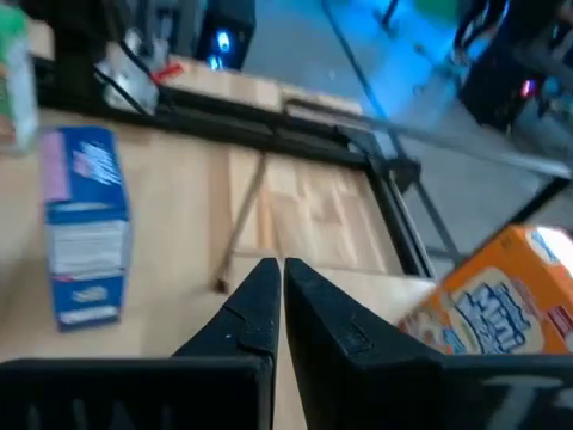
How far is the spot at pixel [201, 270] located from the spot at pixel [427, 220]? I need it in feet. About 5.7 feet
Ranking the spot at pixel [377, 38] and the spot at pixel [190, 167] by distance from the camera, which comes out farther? The spot at pixel [377, 38]
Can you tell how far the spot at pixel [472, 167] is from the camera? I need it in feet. About 8.1 feet
